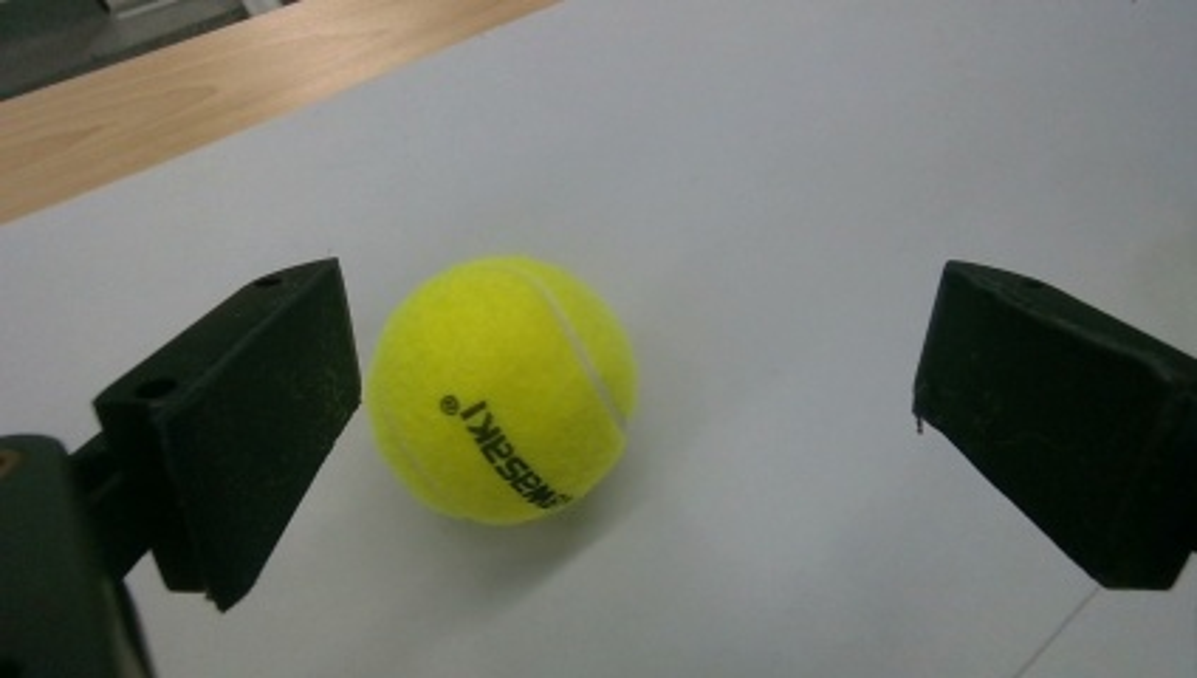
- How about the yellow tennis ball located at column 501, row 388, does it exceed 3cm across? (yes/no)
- yes
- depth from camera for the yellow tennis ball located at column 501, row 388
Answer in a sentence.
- The camera is separated from the yellow tennis ball located at column 501, row 388 by 126mm.
